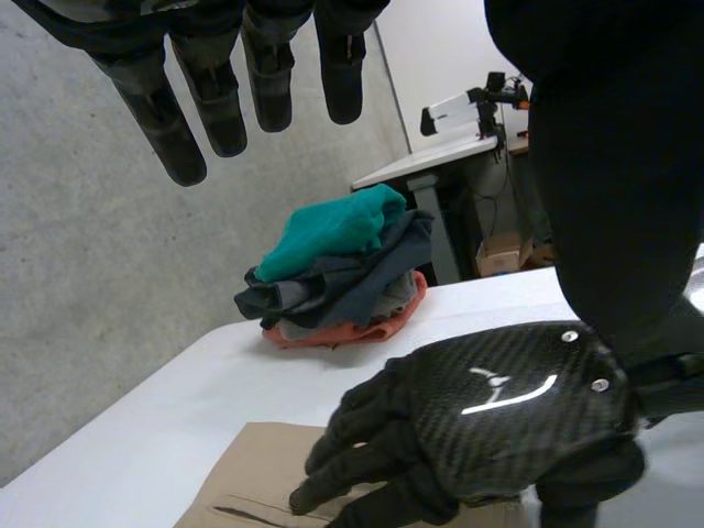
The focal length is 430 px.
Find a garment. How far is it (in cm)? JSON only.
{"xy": [328, 296], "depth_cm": 53.8}
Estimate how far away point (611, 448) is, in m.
0.179
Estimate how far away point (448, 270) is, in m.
1.785
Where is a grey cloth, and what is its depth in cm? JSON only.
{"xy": [402, 290], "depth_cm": 58.8}
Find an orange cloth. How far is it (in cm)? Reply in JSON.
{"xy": [348, 332], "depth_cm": 59.7}
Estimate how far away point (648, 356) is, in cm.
18.4
